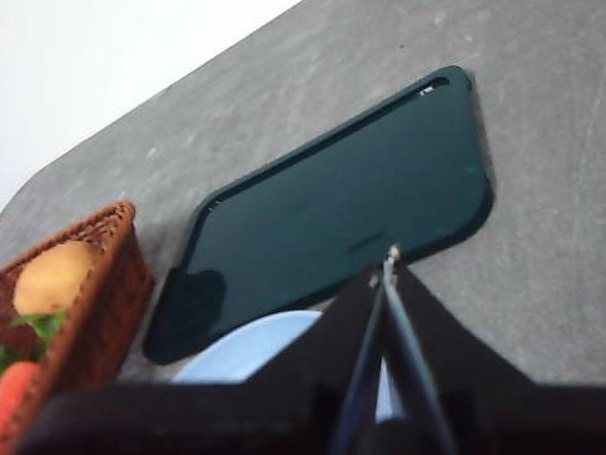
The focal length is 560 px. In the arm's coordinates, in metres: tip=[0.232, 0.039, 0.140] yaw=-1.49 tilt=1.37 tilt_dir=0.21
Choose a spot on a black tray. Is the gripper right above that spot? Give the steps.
Black tray: at (338, 211)
Going straight down, the gripper lands: below the picture
Offset right in the picture ≈ -0.102 m
Offset up in the picture ≈ 0.206 m
Picture right, in the arm's axes = (cos(yaw), sin(yaw)) = (cos(-1.49), sin(-1.49)) = (0.081, -0.997)
Picture up, in the arm's axes = (-sin(yaw), cos(yaw)) = (0.997, 0.081)
Move = offset right * picture right + offset up * picture up = -0.102 * (0.081, -0.997) + 0.206 * (0.997, 0.081) = (0.197, 0.118) m
New position = tip + move = (0.232, 0.039) + (0.197, 0.118) = (0.429, 0.157) m
Distance to move = sqrt(0.197^2 + 0.118^2) = 0.230 m
Lined up (within 0.02 m)? 0.230 >= 0.02, so no
